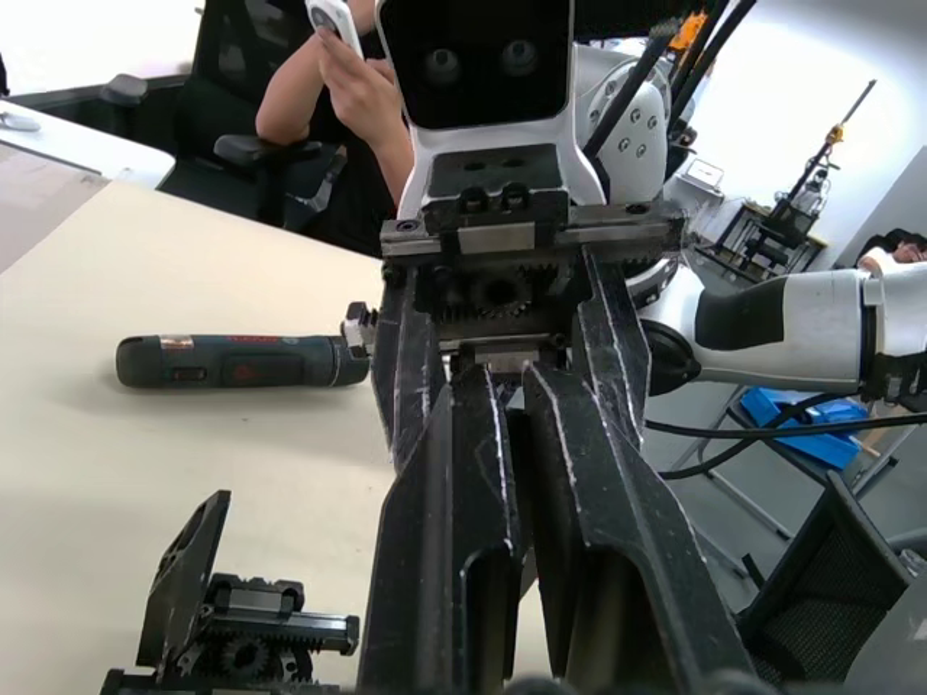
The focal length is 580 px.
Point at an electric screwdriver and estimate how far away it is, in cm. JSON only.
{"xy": [152, 361], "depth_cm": 35.1}
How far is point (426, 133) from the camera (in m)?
0.148
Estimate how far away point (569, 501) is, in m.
0.062
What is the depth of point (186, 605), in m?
0.165
